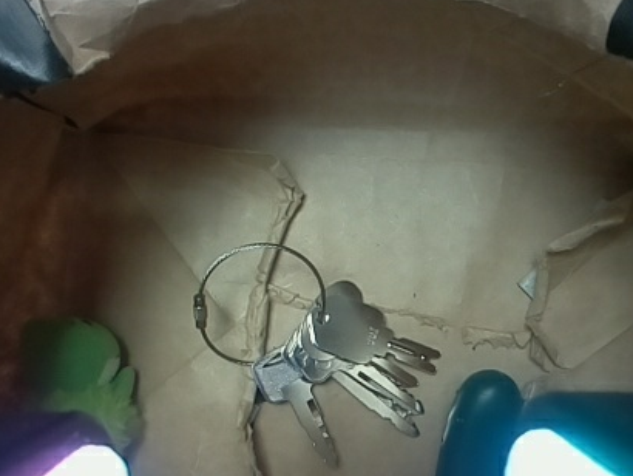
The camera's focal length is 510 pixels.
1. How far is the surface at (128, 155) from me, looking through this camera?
About 21.2 centimeters from the camera.
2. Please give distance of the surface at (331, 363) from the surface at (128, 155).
About 12.0 centimeters apart.
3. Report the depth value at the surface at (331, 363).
Its depth is about 19.8 centimeters.
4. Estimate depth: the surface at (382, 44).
The surface at (382, 44) sits about 17.9 centimeters away.
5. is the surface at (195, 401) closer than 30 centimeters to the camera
Yes.
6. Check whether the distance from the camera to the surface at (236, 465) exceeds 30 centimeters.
No.
